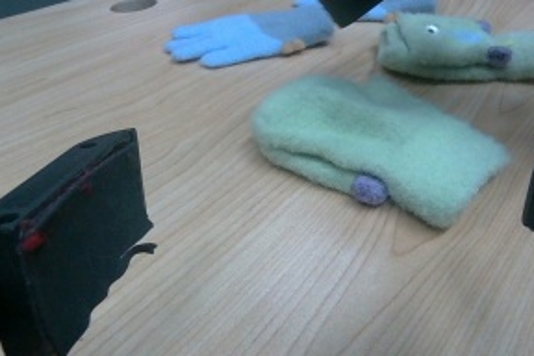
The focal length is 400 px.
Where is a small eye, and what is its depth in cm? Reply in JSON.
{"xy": [432, 30], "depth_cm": 28.5}
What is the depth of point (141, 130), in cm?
23.8
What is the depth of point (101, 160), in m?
0.077
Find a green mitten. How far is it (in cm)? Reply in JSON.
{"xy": [377, 141], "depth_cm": 18.7}
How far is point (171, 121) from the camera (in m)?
0.245
